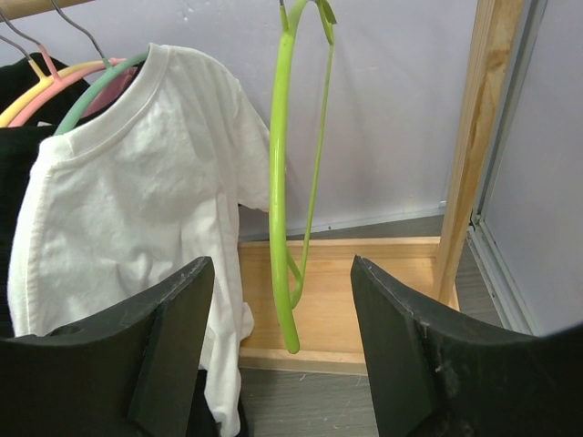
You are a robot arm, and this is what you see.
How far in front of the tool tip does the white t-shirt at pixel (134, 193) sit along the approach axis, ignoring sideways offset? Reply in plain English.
Approx. 0.13 m.
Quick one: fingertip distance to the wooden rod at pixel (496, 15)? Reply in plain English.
0.23 m in a straight line.
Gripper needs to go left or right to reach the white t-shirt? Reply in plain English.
Left, no doubt.
